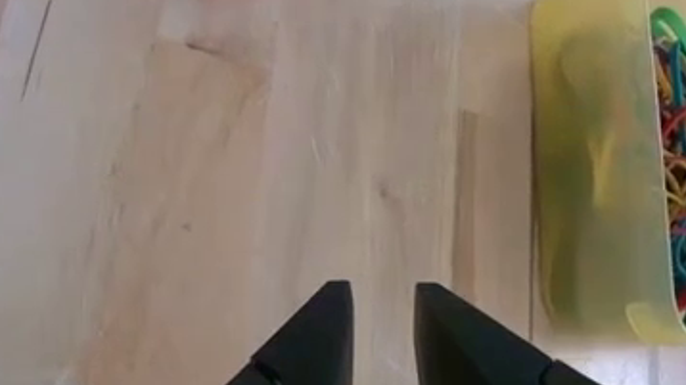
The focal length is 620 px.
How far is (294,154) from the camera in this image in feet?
0.760

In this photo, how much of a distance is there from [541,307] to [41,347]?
0.657 feet

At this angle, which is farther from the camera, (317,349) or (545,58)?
(545,58)

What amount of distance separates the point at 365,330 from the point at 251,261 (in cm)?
5.0

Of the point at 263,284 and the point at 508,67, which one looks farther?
the point at 508,67

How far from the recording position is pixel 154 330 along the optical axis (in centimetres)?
19.4

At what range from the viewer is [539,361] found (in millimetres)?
76

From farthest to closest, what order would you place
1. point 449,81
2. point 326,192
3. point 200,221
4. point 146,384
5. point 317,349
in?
point 449,81 > point 326,192 > point 200,221 > point 146,384 > point 317,349

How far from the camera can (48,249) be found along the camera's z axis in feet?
0.603

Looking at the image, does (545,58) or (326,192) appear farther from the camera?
(545,58)

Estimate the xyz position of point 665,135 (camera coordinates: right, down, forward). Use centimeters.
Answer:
(13.8, -2.5, 26.8)

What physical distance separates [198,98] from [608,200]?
16.3cm

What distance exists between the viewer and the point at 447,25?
0.285 metres

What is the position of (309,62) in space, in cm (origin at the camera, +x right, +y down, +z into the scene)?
(-1.3, -5.0, 24.4)

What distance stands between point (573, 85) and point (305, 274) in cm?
14.8

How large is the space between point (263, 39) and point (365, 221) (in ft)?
0.258

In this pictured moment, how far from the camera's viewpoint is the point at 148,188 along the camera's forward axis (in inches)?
7.96

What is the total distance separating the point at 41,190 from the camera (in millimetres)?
186

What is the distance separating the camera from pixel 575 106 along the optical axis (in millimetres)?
275

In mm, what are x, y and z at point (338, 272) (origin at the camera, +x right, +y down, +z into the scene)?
(-2, 30, 230)

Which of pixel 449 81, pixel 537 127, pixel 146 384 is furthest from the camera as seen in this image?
pixel 537 127

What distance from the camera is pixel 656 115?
233mm

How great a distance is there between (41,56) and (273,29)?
83 mm
